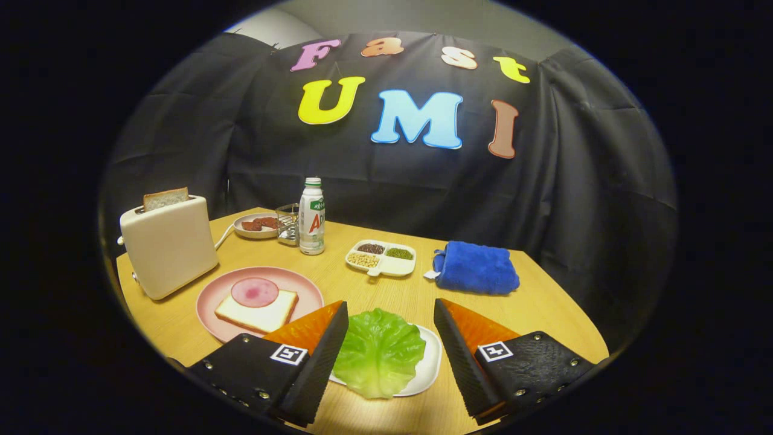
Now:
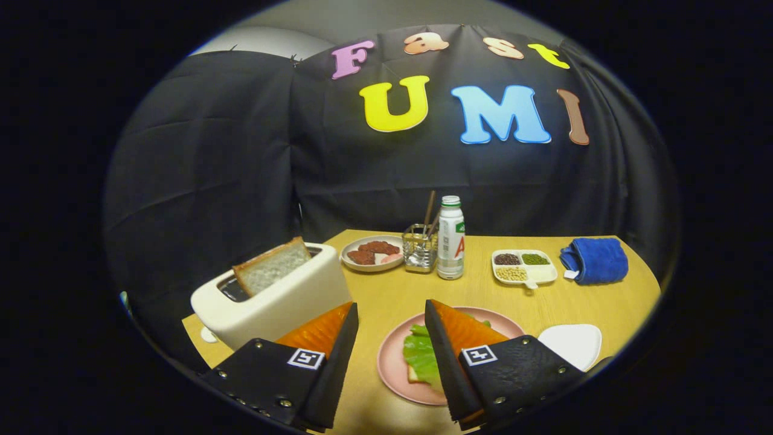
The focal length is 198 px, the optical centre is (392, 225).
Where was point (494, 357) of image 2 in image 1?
on the gripper
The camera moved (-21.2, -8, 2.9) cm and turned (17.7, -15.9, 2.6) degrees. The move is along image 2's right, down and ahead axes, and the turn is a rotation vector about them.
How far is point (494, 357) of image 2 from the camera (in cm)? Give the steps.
Match in image 1: it moves with the camera, so can't triangulate
Depth: about 5.6 cm
